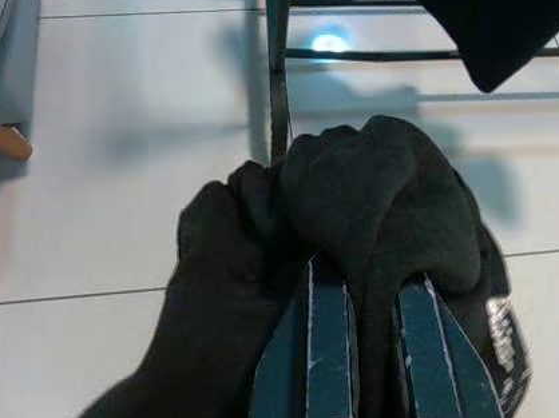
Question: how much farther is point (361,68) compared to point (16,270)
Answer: 0.172 m

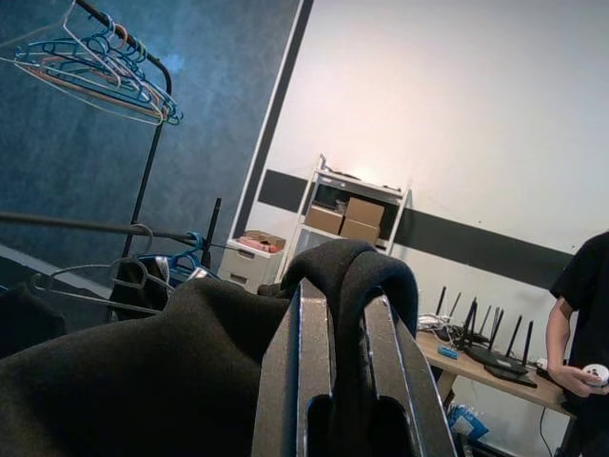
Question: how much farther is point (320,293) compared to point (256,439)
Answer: 0.026 m

